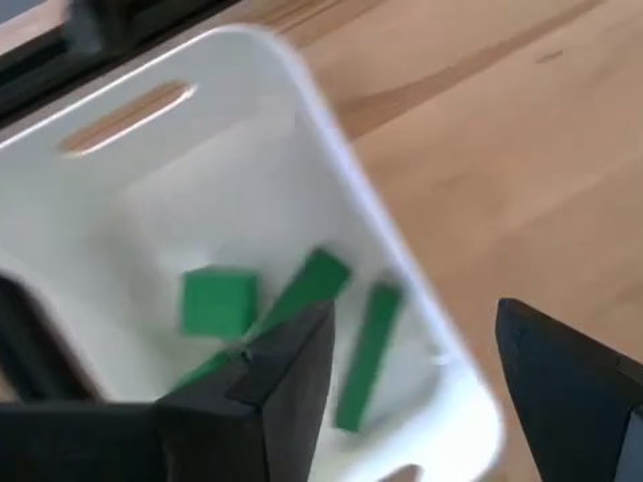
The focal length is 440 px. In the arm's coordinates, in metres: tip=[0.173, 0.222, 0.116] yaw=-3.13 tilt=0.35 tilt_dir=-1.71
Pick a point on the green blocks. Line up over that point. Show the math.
Green blocks: pixel (359, 351)
Going straight down, the gripper lands at: (390, 279)
Error right in the picture ≈ -0.017 m
Error up in the picture ≈ -0.038 m
Picture right, in the arm's axes = (cos(yaw), sin(yaw)) = (cos(-3.13), sin(-3.13)) = (-1.000, -0.012)
Picture up, in the arm's axes = (-sin(yaw), cos(yaw)) = (0.012, -1.000)
Move = error right * picture right + error up * picture up = -0.017 * (-1.000, -0.012) + (-0.038) * (0.012, -1.000) = (0.017, 0.038) m
Goal = tip + move = (0.173, 0.222) + (0.017, 0.038) = (0.190, 0.260) m
Distance to move = sqrt(0.017^2 + 0.038^2) = 0.042 m
Lined up before the move (within 0.02 m)? 0.042 >= 0.02, so no
